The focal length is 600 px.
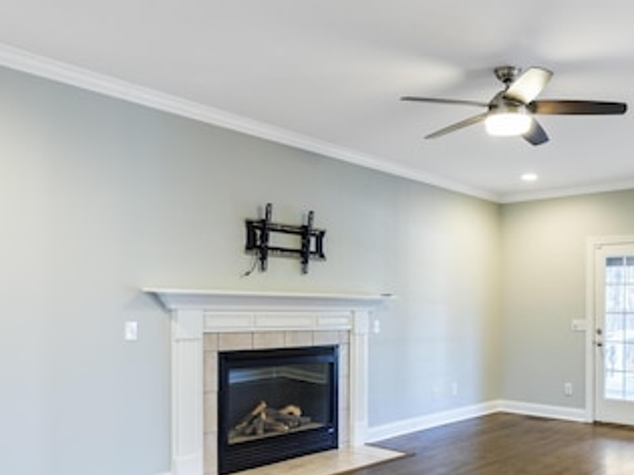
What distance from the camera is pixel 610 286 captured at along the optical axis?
621 centimetres

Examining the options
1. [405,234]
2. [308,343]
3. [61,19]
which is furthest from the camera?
[405,234]

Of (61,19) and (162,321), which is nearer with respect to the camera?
(61,19)

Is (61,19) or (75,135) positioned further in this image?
(75,135)

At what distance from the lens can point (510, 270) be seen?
7.18m

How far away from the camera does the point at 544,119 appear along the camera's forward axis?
447 cm

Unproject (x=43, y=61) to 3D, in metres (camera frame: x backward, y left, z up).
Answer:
(-4.05, 1.55, 1.00)

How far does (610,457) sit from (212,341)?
11.4 ft

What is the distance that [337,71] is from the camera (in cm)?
384

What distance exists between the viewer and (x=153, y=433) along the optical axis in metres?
4.33

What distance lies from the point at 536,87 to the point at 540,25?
37 centimetres

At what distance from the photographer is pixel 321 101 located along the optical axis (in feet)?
14.5

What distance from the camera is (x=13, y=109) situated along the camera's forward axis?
158 inches

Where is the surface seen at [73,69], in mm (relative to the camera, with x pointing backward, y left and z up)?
(-4154, 1427, 990)

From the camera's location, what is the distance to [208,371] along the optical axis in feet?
15.2

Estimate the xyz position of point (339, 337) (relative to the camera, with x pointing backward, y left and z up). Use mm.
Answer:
(-5498, -219, -920)

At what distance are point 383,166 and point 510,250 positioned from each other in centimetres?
227

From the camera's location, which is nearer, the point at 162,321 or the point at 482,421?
the point at 162,321

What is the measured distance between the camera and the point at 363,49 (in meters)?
3.50

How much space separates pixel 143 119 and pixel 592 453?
4485 millimetres

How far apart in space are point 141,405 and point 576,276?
4.74 metres

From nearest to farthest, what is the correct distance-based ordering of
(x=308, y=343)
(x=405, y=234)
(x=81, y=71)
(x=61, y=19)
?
1. (x=61, y=19)
2. (x=81, y=71)
3. (x=308, y=343)
4. (x=405, y=234)

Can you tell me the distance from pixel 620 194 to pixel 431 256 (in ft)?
7.23
